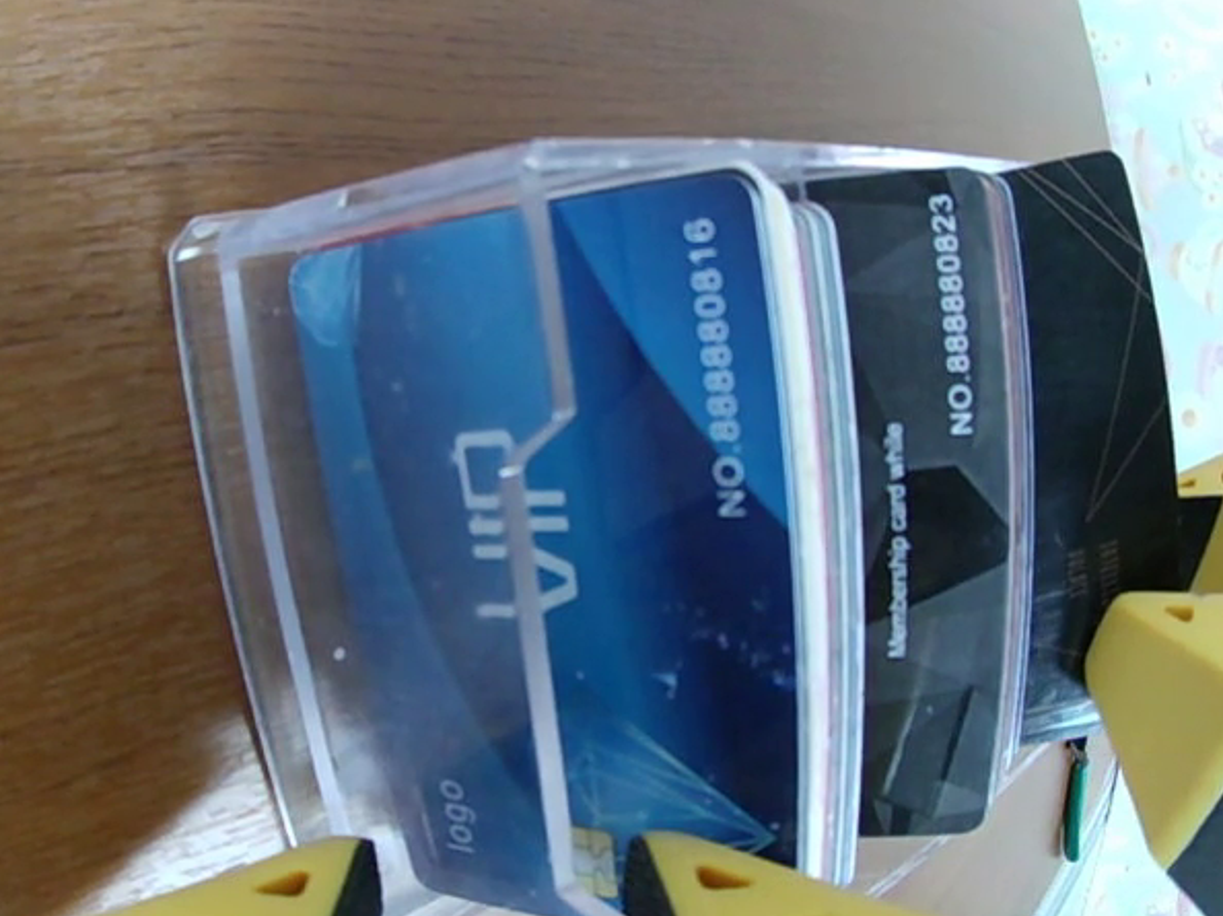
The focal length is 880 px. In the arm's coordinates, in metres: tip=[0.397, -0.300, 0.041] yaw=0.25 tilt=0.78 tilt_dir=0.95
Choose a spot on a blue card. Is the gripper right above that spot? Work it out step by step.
Blue card: at (657, 497)
Spot straight below the gripper: (537, 856)
Error right in the picture ≈ -0.001 m
Error up in the picture ≈ 0.042 m
Picture right, in the arm's axes = (cos(yaw), sin(yaw)) = (cos(0.25), sin(0.25)) = (0.969, 0.247)
Picture up, in the arm's axes = (-sin(yaw), cos(yaw)) = (-0.247, 0.969)
Move = error right · picture right + error up · picture up = -0.001 · (0.969, 0.247) + 0.042 · (-0.247, 0.969) = (-0.011, 0.040) m
New position = tip + move = (0.397, -0.300) + (-0.011, 0.040) = (0.386, -0.260) m
Distance to move = √((-0.011)² + 0.040²) = 0.041 m
Lined up (within 0.02 m)? 0.041 ≥ 0.02, so no
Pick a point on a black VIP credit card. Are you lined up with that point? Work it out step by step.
Black VIP credit card: at (925, 239)
Spot straight below the gripper: (537, 856)
Error right in the picture ≈ 0.028 m
Error up in the picture ≈ 0.068 m
Picture right, in the arm's axes = (cos(yaw), sin(yaw)) = (cos(0.25), sin(0.25)) = (0.969, 0.247)
Picture up, in the arm's axes = (-sin(yaw), cos(yaw)) = (-0.247, 0.969)
Move = error right · picture right + error up · picture up = 0.028 · (0.969, 0.247) + 0.068 · (-0.247, 0.969) = (0.010, 0.073) m
New position = tip + move = (0.397, -0.300) + (0.010, 0.073) = (0.407, -0.227) m
Distance to move = √(0.010² + 0.073²) = 0.074 m
Lined up (within 0.02 m)? 0.074 ≥ 0.02, so no
